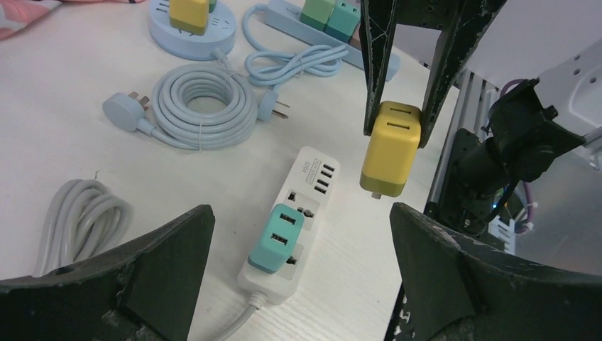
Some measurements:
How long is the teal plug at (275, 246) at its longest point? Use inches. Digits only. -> 2
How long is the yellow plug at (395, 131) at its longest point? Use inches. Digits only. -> 2
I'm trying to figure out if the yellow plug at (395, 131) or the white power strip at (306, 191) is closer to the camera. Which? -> yellow plug
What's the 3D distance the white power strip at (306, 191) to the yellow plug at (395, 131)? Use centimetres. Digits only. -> 16
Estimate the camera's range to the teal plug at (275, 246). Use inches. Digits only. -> 9
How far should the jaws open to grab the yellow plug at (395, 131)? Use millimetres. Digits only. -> 25
